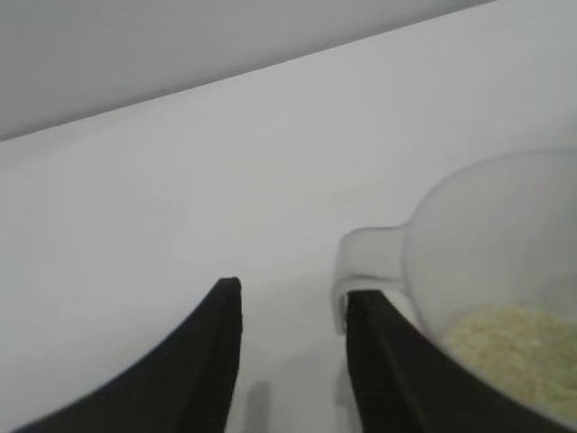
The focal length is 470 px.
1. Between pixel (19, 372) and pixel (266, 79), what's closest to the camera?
pixel (19, 372)
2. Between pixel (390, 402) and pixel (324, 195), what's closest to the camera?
pixel (390, 402)
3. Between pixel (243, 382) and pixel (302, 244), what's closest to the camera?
pixel (243, 382)
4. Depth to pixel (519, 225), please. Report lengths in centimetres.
20.5 centimetres
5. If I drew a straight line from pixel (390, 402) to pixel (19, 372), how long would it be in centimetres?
18.2 centimetres
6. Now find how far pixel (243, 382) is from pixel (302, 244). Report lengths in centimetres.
7.0 centimetres
